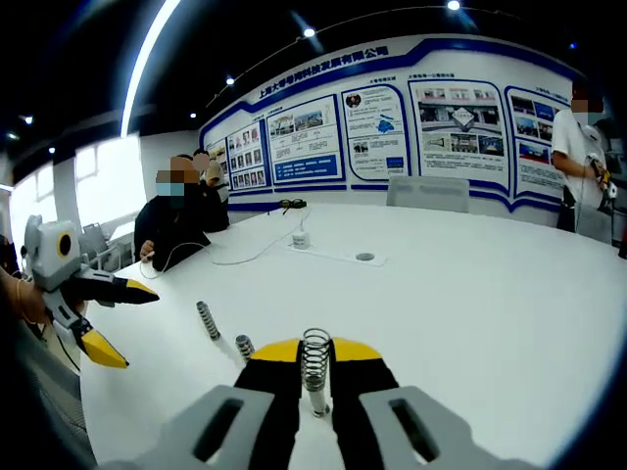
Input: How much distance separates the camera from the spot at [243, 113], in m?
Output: It's roughly 2.85 m from the lens.
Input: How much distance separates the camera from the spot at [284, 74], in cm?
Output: Approximately 216 cm.
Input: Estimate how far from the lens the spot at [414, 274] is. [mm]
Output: About 345 mm from the camera.
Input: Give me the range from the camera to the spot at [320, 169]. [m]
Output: 2.45 m from the camera.
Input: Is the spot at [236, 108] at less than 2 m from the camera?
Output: No
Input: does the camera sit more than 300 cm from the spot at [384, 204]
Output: No
